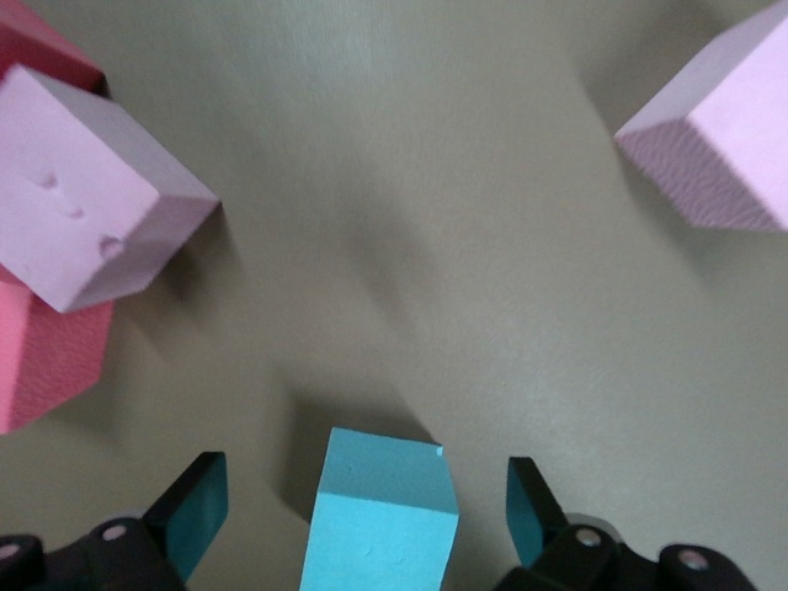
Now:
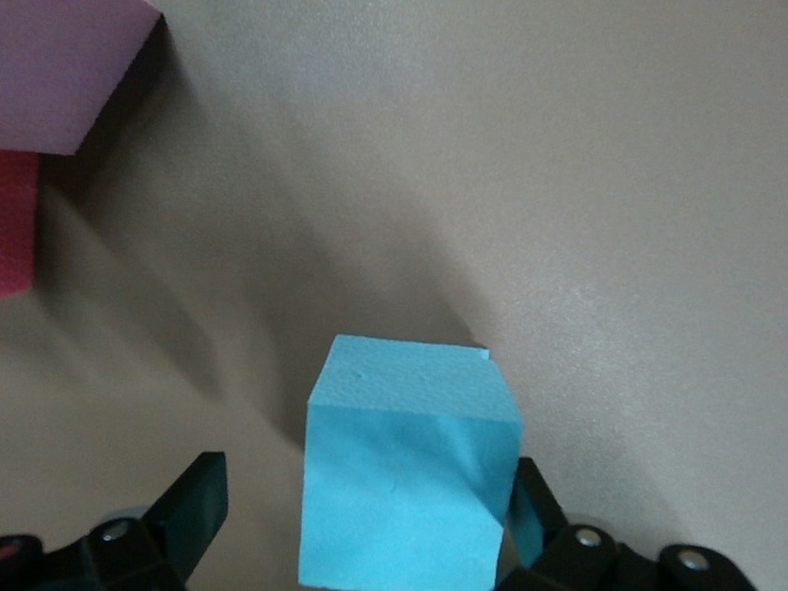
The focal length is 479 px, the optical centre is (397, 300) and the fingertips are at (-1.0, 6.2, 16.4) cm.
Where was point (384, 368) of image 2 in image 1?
[368, 462]
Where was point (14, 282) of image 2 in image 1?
[87, 377]
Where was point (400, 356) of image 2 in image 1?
[379, 451]
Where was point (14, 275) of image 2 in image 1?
[87, 372]
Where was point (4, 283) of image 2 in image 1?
[82, 382]
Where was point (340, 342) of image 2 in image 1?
[335, 436]
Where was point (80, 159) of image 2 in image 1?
[146, 294]
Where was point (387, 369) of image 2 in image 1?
[369, 464]
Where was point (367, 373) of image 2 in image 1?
[356, 467]
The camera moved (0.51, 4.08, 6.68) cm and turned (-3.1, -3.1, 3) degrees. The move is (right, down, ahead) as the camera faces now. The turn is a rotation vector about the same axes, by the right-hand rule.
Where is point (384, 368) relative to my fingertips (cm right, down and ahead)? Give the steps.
In image 1: (368, 462)
Lens distortion: small
With the camera's turn undone = (368, 462) rotated by (3.1, 3.1, -3) degrees = (402, 434)
Parallax in y = 434 - 368 = 66 px
Pixels from centre = 434 - 300 = 134 px
Depth = (focal length × move down - pixels from centre × move ahead) / parallax = (479 × 4.08 - 134 × 6.68) / 66 = (1954.32 - 895.12) / 66 = 1059.2 / 66 = 16.0 cm
Right of the camera = (x - centre x) × depth / focal length = (384 - 397) × 16.0 / 479 = -0.4 cm
Down from the camera = (y - centre y) × depth / focal length = (368 - 300) × 16.0 / 479 = 2.3 cm
From the fingertips = (right, down, depth) - fingertips = (-0.4, 2.3, 16.0) - (-1.0, 6.2, 16.4) = (0.6, -3.9, -0.4) cm
Between the fingers? no
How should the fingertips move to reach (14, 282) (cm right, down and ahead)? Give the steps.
In image 1: (87, 377)
Lens distortion: small
With the camera's turn undone = (87, 377) rotated by (3.1, 3.1, -3) degrees = (128, 363)
Parallax in x = 128 - 14 = 114 px
Pixels from centre = 128 - 397 = -269 px
Depth = (focal length × move right - pixels from centre × move ahead) / parallax = (479 × 0.51 - (-269) × 6.68) / 114 = (244.29 - (-1796.92)) / 114 = 2041.21 / 114 = 17.9 cm
Right of the camera ≈ -14.5 cm
Down from the camera ≈ -0.7 cm
From the fingertips = (right, down, depth) - fingertips = (-14.5, -0.7, 17.9) - (-1.0, 6.2, 16.4) = (-13.5, -6.9, 1.5) cm
Between the fingers? no
